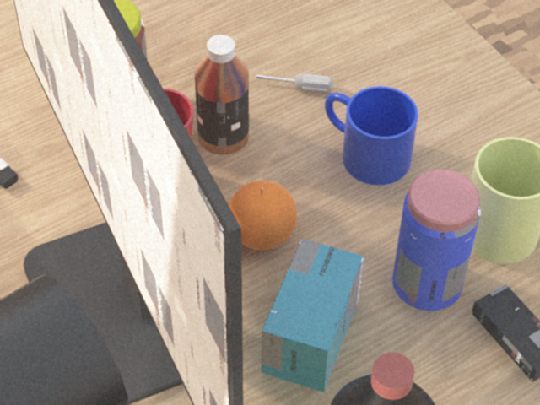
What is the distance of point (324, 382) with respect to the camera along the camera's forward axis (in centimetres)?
120.0

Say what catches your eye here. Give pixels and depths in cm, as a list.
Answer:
- monitor [139, 210]: 99.7 cm
- jar [435, 240]: 117.7 cm

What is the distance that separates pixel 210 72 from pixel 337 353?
335 millimetres

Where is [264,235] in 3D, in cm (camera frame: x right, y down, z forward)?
(-0.6, 3.5, 128.1)

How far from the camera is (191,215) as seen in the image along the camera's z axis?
2.688 feet

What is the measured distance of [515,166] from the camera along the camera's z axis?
1.314m

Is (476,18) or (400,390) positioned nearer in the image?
(400,390)

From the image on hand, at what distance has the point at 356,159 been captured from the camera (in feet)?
4.478

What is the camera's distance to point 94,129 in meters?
1.077

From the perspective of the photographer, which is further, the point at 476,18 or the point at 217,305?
the point at 476,18

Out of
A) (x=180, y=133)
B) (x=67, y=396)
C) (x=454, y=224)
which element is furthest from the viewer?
(x=454, y=224)

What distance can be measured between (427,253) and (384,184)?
20.1 cm

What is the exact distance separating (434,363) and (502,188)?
22.7 cm

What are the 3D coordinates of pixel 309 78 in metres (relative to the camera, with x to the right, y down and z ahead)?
(0.047, -0.149, 1.463)

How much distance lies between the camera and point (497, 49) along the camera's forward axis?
2.638 m

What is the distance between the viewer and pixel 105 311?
1.261 metres

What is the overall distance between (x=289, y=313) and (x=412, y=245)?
139 millimetres

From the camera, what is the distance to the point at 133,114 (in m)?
0.889
